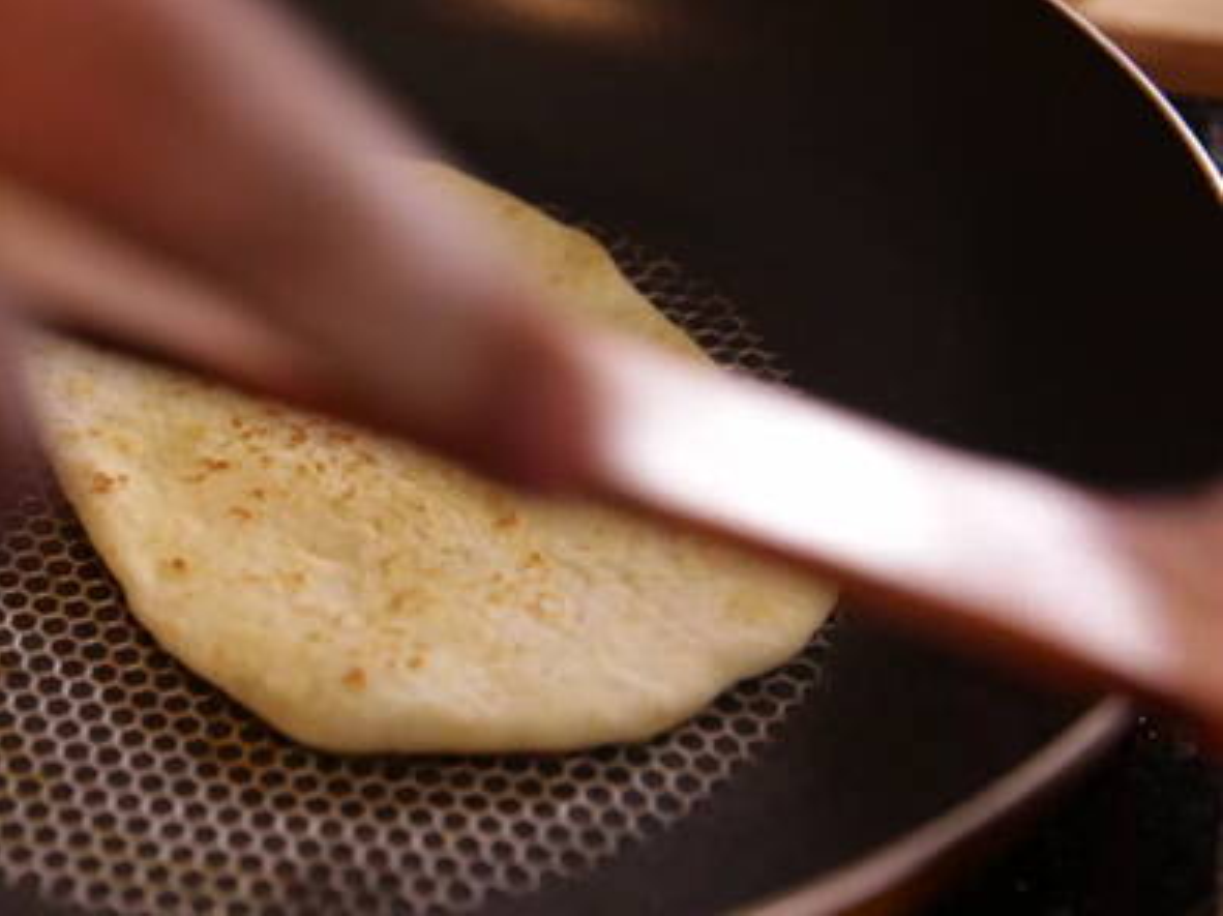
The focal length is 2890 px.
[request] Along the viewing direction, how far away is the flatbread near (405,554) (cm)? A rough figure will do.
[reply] 46 centimeters
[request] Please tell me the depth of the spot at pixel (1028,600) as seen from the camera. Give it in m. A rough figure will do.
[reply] 0.37 meters
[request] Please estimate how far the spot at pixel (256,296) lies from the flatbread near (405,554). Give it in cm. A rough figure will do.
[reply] 16 centimeters
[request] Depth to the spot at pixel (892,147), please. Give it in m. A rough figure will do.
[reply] 0.53 meters
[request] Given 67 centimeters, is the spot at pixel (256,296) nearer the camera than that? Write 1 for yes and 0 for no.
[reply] 1
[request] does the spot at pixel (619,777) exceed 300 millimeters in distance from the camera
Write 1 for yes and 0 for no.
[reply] 1
